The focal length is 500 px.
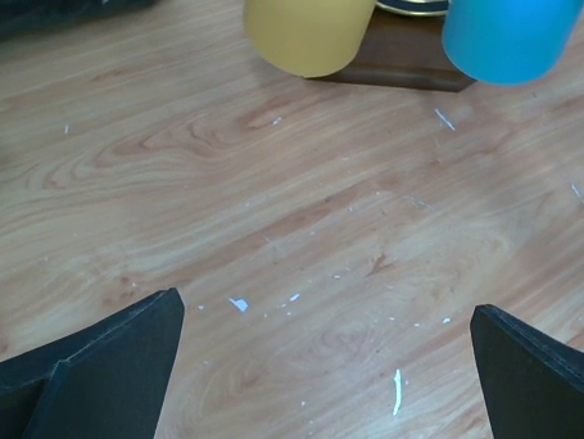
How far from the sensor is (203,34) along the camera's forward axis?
45.0cm

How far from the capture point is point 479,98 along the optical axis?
0.474 meters

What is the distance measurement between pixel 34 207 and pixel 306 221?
201 millimetres

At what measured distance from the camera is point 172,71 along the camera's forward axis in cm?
43.3

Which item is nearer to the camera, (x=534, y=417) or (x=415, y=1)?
(x=534, y=417)

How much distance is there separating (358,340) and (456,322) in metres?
0.084

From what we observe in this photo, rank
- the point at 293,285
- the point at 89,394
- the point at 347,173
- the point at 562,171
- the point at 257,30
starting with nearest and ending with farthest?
the point at 89,394
the point at 257,30
the point at 293,285
the point at 347,173
the point at 562,171

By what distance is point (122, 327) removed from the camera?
0.114m

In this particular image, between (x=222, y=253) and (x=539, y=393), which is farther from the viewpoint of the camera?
(x=222, y=253)

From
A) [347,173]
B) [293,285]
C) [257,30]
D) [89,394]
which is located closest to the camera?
[89,394]

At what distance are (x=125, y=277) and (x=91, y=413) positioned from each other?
28.6 cm

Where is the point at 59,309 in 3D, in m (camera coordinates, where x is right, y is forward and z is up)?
(-0.162, 0.356, -0.063)

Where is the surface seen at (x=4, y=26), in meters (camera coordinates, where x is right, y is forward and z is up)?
(-0.200, 0.369, 0.134)

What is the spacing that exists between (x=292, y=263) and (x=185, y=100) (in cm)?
16.2

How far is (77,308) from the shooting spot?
0.358 m

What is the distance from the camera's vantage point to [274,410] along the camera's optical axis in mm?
354

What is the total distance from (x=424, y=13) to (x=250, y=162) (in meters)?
0.215

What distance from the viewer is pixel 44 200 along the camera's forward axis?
0.381 m

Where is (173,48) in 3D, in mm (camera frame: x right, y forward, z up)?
(-99, 441, 145)

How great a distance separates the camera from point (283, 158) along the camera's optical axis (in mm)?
422

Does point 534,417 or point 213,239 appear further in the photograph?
point 213,239

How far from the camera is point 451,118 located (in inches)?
18.15

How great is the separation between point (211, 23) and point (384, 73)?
0.159m
